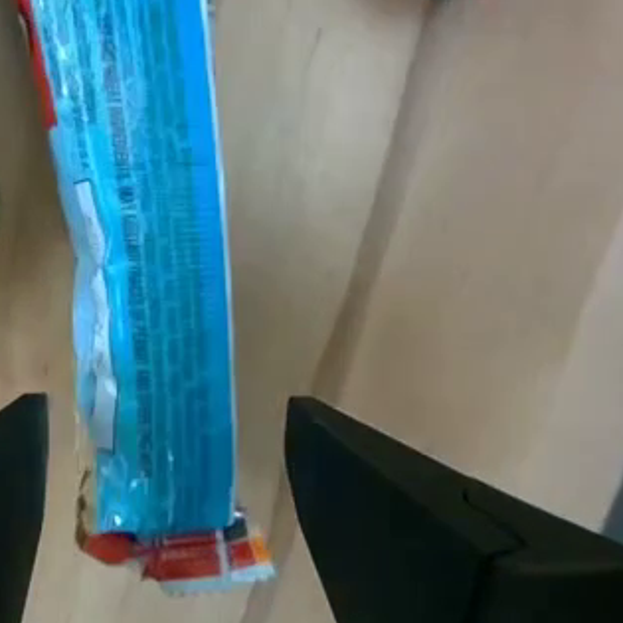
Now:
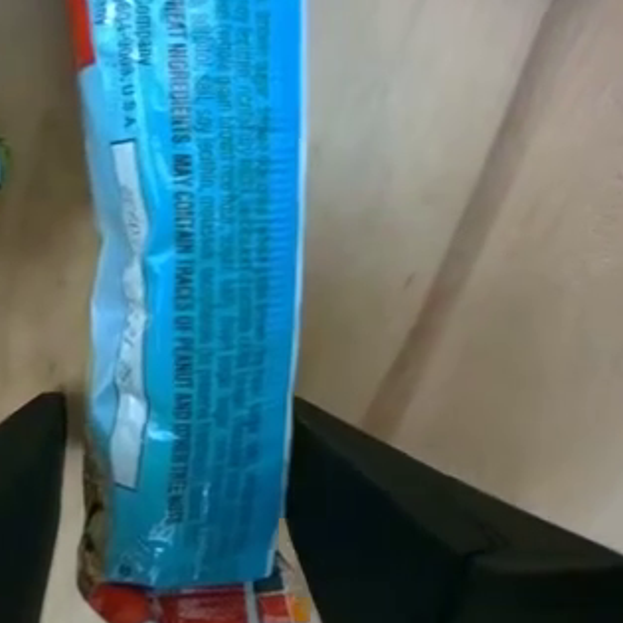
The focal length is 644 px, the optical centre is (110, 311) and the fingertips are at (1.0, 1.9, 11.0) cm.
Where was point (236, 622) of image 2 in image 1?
[208, 562]
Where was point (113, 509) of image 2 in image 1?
[99, 471]
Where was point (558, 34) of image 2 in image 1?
[426, 75]
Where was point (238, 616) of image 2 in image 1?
[209, 556]
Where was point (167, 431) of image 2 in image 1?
[132, 400]
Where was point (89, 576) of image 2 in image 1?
[84, 530]
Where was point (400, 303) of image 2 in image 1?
[326, 293]
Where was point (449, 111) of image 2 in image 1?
[346, 139]
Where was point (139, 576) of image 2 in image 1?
[123, 524]
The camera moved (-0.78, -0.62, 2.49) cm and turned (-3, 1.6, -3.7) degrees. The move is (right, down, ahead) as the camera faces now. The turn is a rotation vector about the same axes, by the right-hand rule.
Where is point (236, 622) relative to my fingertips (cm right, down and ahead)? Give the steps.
Match in image 1: (208, 562)
Lens distortion: small
With the camera's turn undone = (208, 562) rotated by (3, -1.6, 3.7) degrees = (173, 528)
Parallax in y = 528 - 622 = -94 px
Pixels from centre = 528 - 311 = 217 px
Depth = (focal length * move down - pixels from centre * move ahead) / parallax = (644 * (-0.62) - 217 * 2.49) / (-94) = (-399.28 - 540.33) / (-94) = -939.61 / (-94) = 10.0 cm
Right of the camera = (x - centre x) * depth / focal length = (236 - 110) * 10.0 / 644 = 2.0 cm
Down from the camera = (y - centre y) * depth / focal length = (622 - 311) * 10.0 / 644 = 4.8 cm
From the fingertips = (right, down, depth) - fingertips = (2.0, 4.8, 10.0) - (1.0, 1.9, 11.0) = (1.0, 2.9, -1.0) cm
Would closing now pinch that exact spot? no
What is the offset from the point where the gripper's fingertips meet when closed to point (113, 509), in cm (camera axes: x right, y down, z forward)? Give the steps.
Match in image 1: (99, 471)
Lens distortion: small
With the camera's turn undone = (99, 471) rotated by (3, -1.6, 3.7) degrees = (72, 434)
Parallax in y = 434 - 509 = -75 px
Pixels from centre = 434 - 311 = 123 px
Depth = (focal length * move down - pixels from centre * move ahead) / parallax = (644 * (-0.62) - 123 * 2.49) / (-75) = (-399.28 - 306.27) / (-75) = -705.55 / (-75) = 9.4 cm
Right of the camera = (x - centre x) * depth / focal length = (113 - 110) * 9.4 / 644 = 0.0 cm
Down from the camera = (y - centre y) * depth / focal length = (509 - 311) * 9.4 / 644 = 2.9 cm
From the fingertips = (right, down, depth) - fingertips = (0.0, 2.9, 9.4) - (1.0, 1.9, 11.0) = (-1.0, 1.0, -1.6) cm
Would closing now pinch that exact spot? yes
